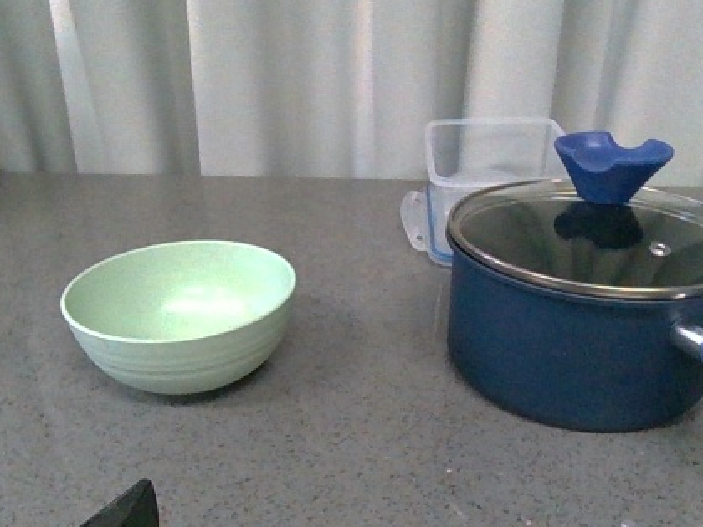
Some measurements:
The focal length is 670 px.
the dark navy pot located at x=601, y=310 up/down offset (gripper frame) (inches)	down: 2.9
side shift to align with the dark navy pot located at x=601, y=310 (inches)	right: 4.1
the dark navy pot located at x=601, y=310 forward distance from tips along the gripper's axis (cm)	21.0
